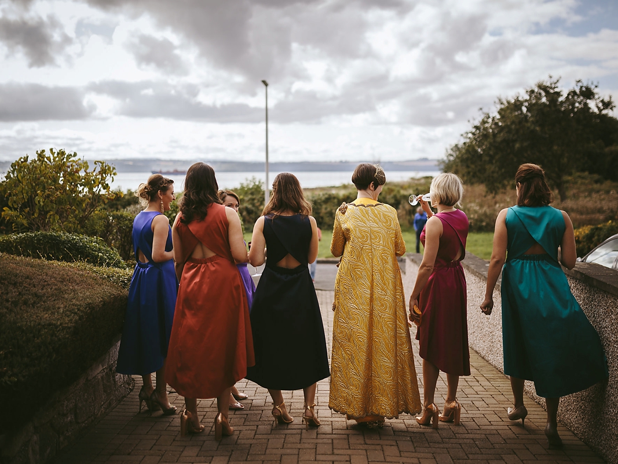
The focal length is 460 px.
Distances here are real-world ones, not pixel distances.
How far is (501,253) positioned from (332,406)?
75.9 inches

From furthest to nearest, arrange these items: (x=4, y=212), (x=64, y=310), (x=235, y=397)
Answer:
(x=4, y=212) > (x=235, y=397) > (x=64, y=310)

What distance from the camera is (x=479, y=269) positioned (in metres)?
6.29

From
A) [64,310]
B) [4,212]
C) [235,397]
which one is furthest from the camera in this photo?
[4,212]

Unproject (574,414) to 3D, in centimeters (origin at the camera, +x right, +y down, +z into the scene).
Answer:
(228, 156, 390)

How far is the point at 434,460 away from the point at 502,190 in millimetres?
24726

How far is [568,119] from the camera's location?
21.8 meters

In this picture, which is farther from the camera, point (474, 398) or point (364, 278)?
point (474, 398)

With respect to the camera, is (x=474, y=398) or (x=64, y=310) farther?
(x=474, y=398)

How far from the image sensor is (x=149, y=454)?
353 cm

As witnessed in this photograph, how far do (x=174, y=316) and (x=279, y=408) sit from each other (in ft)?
4.02

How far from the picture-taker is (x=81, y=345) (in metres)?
3.57

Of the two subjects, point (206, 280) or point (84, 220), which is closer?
point (206, 280)

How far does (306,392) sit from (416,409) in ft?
3.10

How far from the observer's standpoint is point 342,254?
13.1 feet

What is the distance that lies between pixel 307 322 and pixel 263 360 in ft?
1.65

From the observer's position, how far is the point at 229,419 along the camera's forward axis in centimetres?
423

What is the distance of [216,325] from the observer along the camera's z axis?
3.71 metres

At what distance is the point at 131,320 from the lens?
14.0ft

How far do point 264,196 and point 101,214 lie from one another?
1980 cm

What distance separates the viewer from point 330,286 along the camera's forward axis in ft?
38.8

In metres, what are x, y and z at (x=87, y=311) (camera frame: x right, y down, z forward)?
(-1.79, 0.64, 3.72)

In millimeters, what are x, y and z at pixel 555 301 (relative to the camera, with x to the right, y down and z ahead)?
(1959, 550, 3611)
